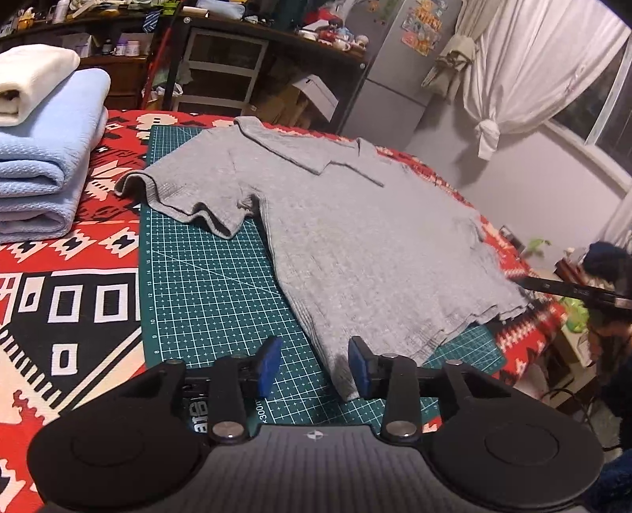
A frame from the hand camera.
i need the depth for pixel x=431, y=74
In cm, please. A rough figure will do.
132 cm
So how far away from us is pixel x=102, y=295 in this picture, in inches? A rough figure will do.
6 in
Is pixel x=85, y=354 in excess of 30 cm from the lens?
no
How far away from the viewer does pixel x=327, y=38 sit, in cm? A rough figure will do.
116 cm
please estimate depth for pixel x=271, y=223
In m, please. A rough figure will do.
0.26 m
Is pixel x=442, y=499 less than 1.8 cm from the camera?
no
